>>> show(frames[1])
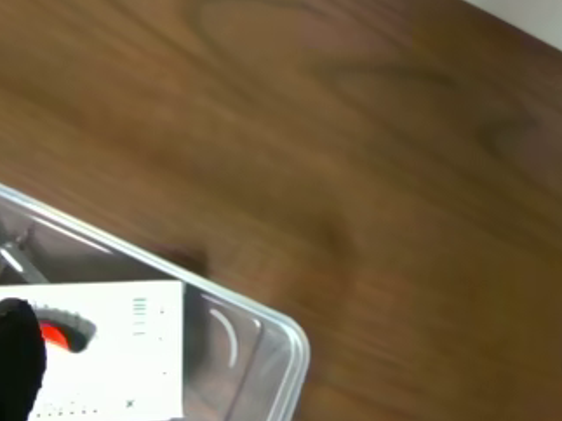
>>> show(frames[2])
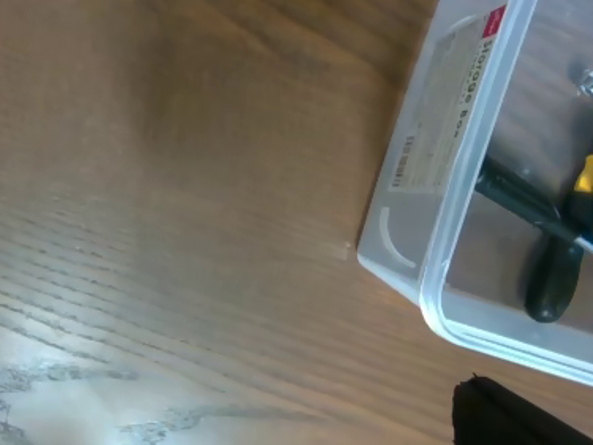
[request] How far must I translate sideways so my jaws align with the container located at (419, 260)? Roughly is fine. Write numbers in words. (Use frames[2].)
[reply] seven centimetres to the right
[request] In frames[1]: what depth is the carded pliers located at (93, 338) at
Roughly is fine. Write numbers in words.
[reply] thirty-two centimetres
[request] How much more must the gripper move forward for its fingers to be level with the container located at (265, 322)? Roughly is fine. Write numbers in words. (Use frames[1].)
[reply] twenty-two centimetres
